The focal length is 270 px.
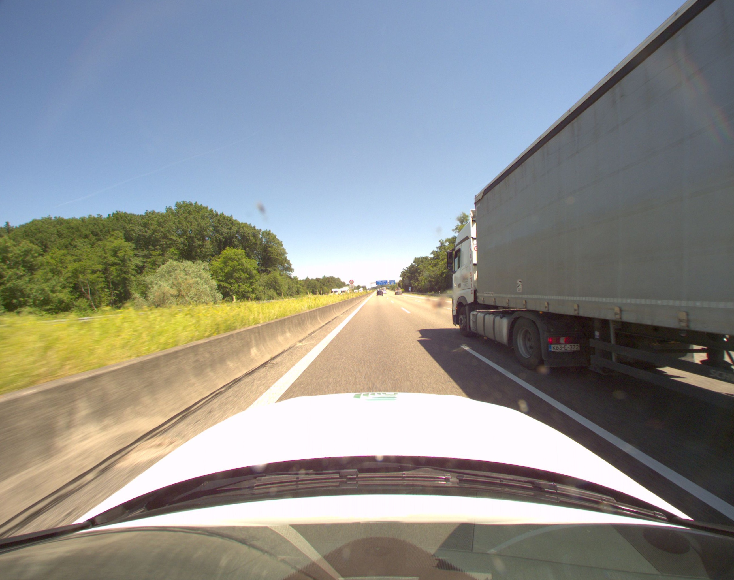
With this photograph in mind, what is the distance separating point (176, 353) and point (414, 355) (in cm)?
468

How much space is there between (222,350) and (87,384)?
83.6 inches

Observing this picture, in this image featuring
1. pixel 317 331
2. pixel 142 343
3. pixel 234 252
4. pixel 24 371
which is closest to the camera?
pixel 24 371

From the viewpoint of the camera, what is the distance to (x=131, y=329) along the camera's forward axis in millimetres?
4208

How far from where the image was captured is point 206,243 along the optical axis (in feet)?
238

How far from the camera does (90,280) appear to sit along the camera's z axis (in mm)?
45255

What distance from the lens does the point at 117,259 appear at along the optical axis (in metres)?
53.6

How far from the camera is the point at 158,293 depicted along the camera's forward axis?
1591 inches

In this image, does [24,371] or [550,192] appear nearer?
[24,371]

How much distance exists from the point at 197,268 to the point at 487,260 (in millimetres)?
55778

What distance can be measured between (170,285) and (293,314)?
143 ft

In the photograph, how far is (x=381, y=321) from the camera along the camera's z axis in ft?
46.9

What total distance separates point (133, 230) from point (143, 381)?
9649cm

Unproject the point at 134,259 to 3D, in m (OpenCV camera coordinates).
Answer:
(-54.95, -6.53, 63.50)

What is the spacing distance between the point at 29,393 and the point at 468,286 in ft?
27.8

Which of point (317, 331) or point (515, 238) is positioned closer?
point (515, 238)

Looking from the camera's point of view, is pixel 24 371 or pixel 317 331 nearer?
pixel 24 371

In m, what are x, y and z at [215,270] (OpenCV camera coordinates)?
(-32.70, -3.73, 57.46)

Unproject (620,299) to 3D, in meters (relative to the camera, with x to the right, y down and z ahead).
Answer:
(2.87, 0.13, 3.18)

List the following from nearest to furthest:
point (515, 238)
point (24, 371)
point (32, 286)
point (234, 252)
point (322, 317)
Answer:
point (24, 371) < point (515, 238) < point (322, 317) < point (32, 286) < point (234, 252)

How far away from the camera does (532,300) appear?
16.2 feet

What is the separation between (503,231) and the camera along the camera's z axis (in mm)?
6002

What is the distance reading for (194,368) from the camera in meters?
3.89
